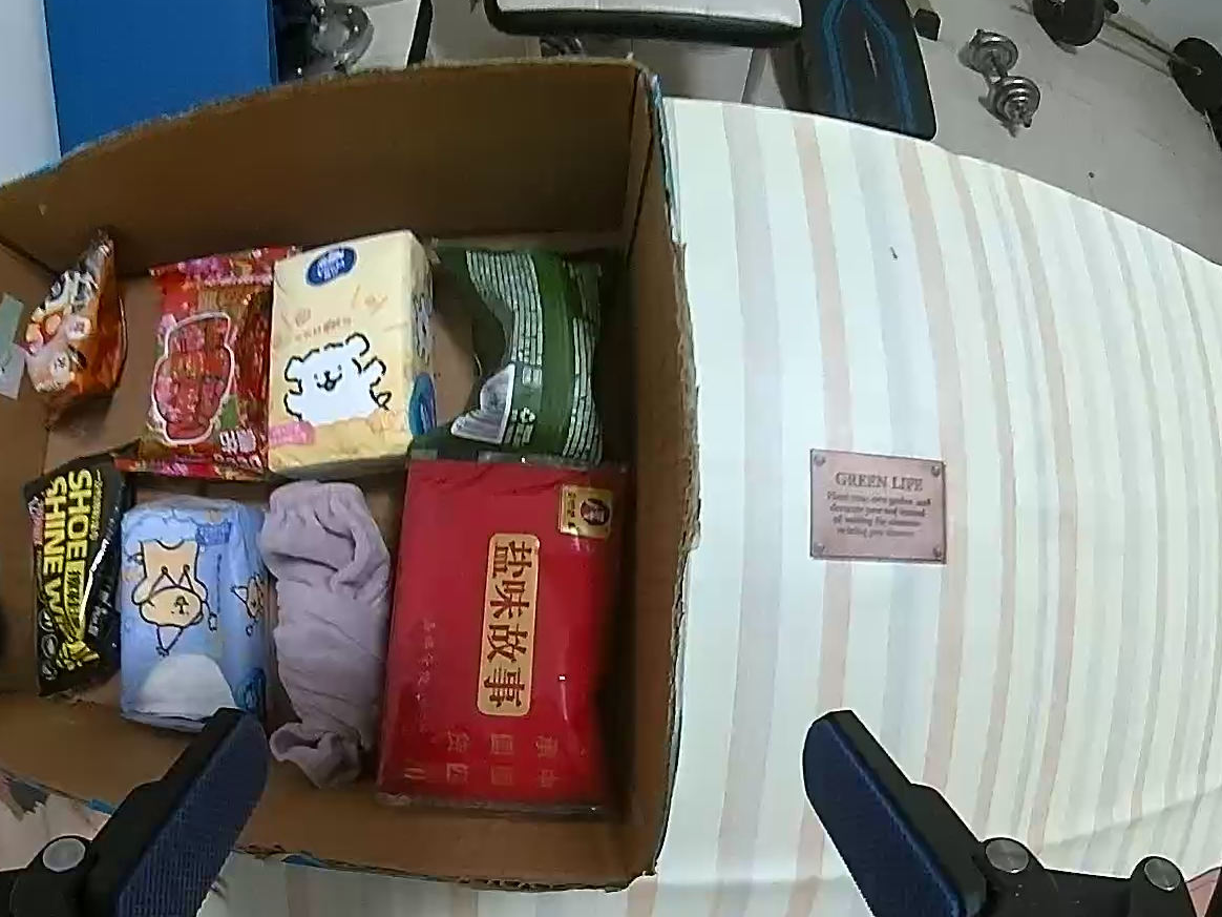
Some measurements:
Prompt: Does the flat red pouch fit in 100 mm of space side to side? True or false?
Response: true

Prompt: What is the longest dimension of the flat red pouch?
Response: 110 mm

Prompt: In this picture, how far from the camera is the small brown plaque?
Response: 256 mm

